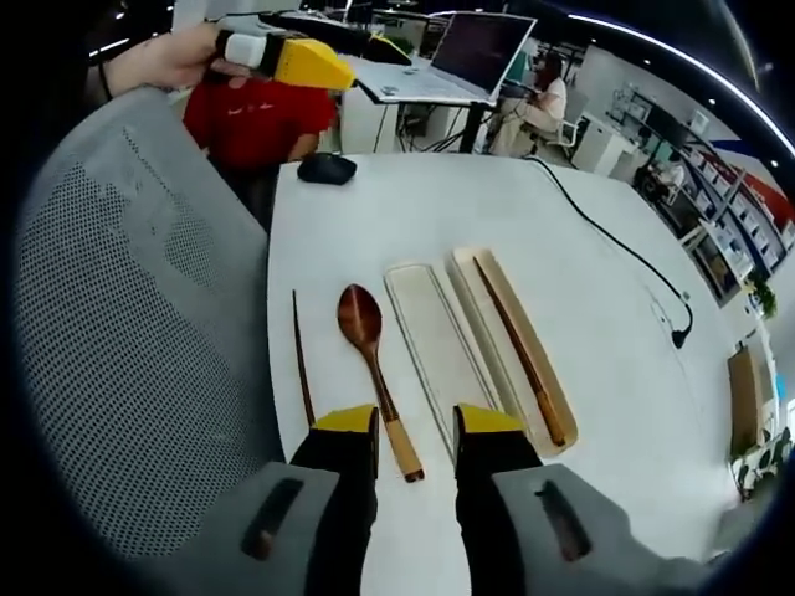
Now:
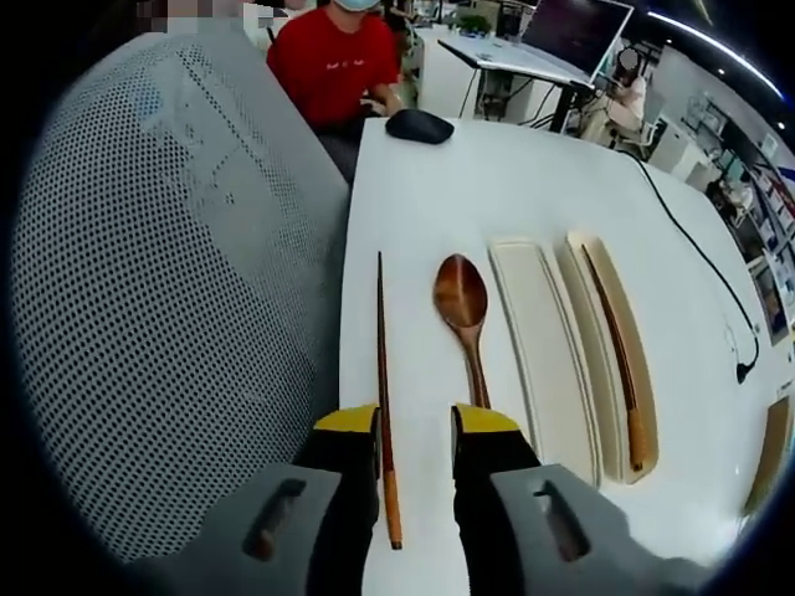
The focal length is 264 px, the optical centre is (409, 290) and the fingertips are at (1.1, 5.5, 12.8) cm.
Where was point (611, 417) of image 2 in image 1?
[513, 404]
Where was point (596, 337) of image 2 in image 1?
[487, 337]
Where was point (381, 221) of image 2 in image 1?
[294, 263]
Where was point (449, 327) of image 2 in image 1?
[352, 344]
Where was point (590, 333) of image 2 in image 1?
[482, 334]
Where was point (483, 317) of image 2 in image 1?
[379, 333]
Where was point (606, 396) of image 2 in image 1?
[504, 387]
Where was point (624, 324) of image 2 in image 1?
[519, 322]
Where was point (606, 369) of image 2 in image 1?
[499, 363]
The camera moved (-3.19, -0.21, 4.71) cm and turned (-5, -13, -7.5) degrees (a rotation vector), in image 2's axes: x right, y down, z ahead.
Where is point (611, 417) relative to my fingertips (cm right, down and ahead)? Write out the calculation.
In image 1: (513, 404)
Lens distortion: too large to triangulate
Depth by eye: about 14.2 cm
Right of the camera: about 15.7 cm
Down from the camera: about 9.9 cm
From the fingertips = (right, down, depth) - fingertips = (15.7, 9.9, 14.2) - (1.1, 5.5, 12.8) = (14.6, 4.4, 1.4) cm
Would the fingertips close on that exact spot? no
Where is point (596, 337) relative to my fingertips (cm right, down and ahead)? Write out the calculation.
In image 1: (487, 337)
Lens distortion: too large to triangulate
Depth by eye: about 17.7 cm
Right of the camera: about 15.5 cm
Down from the camera: about 3.9 cm
From the fingertips = (right, down, depth) - fingertips = (15.5, 3.9, 17.7) - (1.1, 5.5, 12.8) = (14.4, -1.6, 4.9) cm
Would the fingertips close on that exact spot? no
